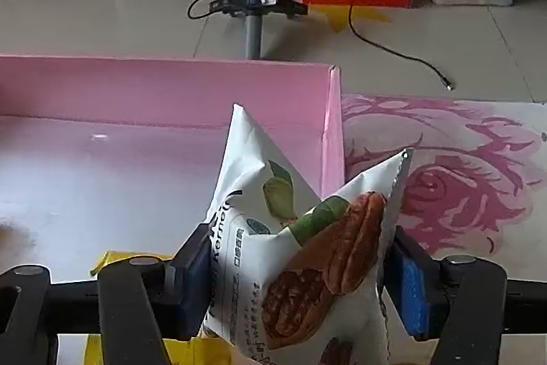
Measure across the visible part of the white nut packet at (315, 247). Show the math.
True size ≈ 3.9 cm
Opposite edges: (211, 237), (384, 255)
Size in pixels = √((384 - 211)² + (255 - 237)²) = 174 px
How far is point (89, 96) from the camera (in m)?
0.28
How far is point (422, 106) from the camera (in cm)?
31.5
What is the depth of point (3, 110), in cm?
28.3
